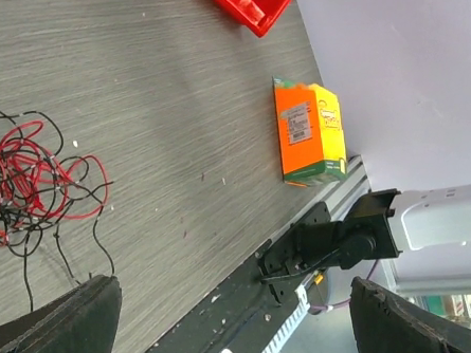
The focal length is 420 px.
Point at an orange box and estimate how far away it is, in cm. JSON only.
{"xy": [307, 109], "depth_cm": 56.2}
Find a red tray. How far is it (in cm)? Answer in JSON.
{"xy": [255, 0], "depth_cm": 54.7}
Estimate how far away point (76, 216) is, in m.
0.34
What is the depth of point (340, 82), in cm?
77.1
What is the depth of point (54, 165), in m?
0.33
